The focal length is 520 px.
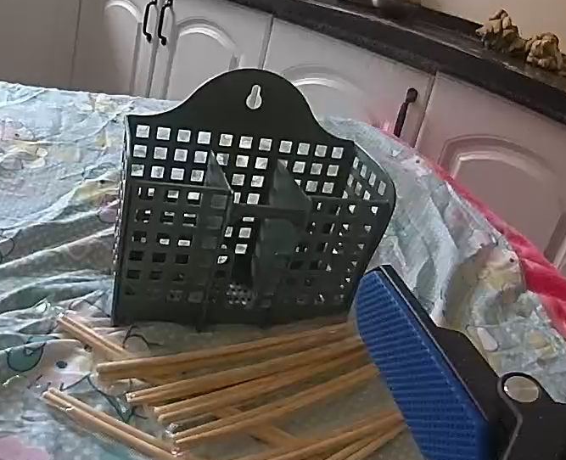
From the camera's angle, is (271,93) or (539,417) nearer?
(539,417)

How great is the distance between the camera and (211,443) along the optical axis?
271mm

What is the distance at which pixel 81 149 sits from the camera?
1.753 feet

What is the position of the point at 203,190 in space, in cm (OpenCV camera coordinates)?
(-4.6, -2.3, 30.1)

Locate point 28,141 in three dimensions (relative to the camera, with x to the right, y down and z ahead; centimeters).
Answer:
(-27.5, -9.3, 51.5)

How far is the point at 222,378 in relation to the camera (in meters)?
0.308

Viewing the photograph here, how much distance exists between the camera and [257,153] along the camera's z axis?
377mm

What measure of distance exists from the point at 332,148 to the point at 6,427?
292 millimetres

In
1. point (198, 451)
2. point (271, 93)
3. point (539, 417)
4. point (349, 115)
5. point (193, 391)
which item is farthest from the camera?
point (349, 115)

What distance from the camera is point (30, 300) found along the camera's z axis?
31.9 centimetres

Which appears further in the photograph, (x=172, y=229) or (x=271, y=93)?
(x=271, y=93)

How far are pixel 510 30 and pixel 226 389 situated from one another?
3.618 feet

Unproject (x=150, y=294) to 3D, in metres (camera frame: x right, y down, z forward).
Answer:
(-0.084, 0.043, 0.333)

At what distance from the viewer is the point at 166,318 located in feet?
1.139

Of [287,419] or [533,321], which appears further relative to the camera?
[533,321]

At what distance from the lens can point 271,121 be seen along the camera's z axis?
0.369m

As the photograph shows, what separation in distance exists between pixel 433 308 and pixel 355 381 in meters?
0.132

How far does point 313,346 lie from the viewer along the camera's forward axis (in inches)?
14.45

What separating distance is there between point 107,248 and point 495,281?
0.376m

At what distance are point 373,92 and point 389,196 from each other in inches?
25.05

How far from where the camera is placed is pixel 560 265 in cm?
77.2

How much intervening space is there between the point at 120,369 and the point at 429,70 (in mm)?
749

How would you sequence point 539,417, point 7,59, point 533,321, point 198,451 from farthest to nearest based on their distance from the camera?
point 7,59, point 533,321, point 198,451, point 539,417
